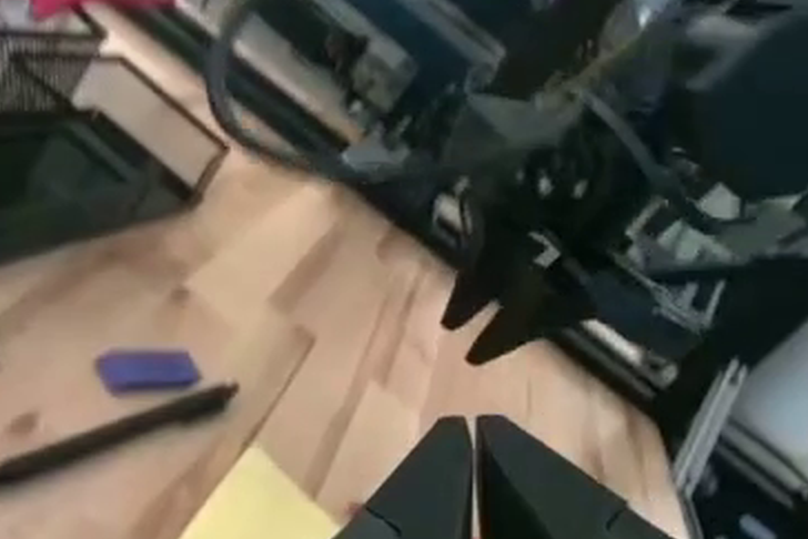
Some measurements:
The left-right offset of the organizer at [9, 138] with respect to the end effector is 0.246 m left.
The horizontal offset in the image from the tool tip to the black pen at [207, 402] is 0.116 m left.
In the eye-in-hand camera, the up/down gap between the gripper's aim and the organizer is 0.014 m up.
The along-axis distance from the fingertips to the black pen works out to 0.241 m.
